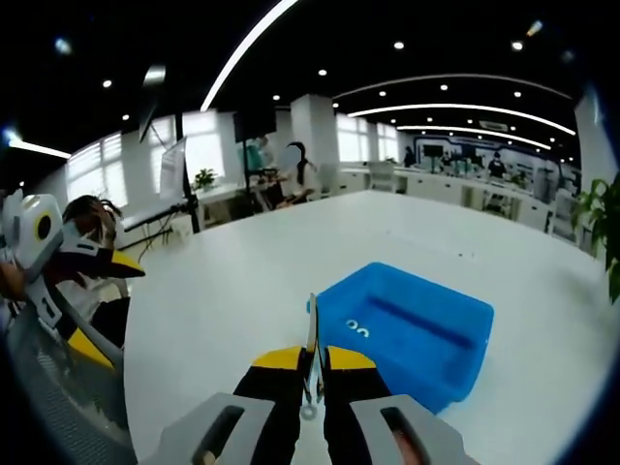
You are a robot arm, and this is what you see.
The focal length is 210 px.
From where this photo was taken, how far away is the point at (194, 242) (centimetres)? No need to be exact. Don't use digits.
Fifty-five centimetres.

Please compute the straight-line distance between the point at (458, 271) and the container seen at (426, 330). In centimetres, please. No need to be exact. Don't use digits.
Eighteen centimetres.

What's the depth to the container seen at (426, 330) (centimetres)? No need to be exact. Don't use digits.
Twenty centimetres.

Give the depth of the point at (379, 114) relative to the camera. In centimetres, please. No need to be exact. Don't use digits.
Four hundred ninety-two centimetres.

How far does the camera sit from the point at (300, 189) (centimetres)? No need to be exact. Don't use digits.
Two hundred twenty-five centimetres.

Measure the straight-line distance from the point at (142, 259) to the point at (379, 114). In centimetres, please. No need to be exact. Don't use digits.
Six hundred forty-eight centimetres.

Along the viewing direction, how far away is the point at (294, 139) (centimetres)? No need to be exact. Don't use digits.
Four hundred twenty-four centimetres.

